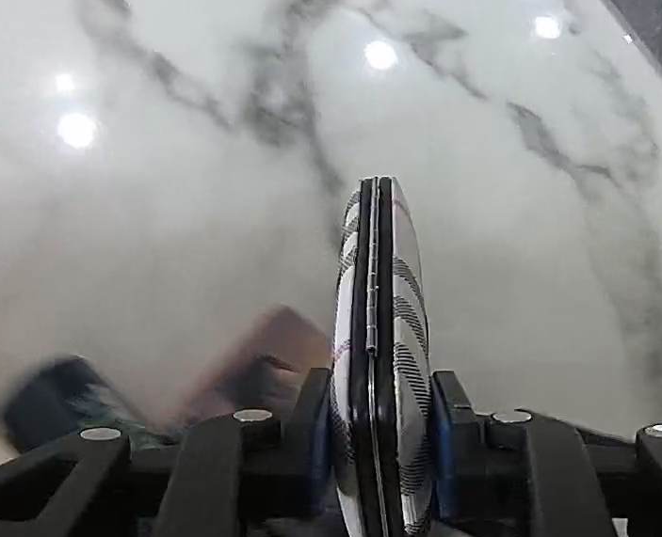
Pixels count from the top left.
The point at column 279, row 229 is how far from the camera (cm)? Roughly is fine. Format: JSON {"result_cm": 26}
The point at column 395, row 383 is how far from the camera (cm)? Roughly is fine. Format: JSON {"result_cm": 12}
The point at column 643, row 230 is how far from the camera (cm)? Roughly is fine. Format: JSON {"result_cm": 29}
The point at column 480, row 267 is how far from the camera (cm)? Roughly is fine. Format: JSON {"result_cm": 27}
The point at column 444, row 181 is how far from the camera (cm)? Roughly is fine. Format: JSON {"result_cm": 28}
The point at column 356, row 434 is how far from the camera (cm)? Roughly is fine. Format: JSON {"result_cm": 12}
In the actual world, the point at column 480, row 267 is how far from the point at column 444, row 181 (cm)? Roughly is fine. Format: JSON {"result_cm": 4}
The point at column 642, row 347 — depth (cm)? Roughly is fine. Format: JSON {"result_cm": 26}
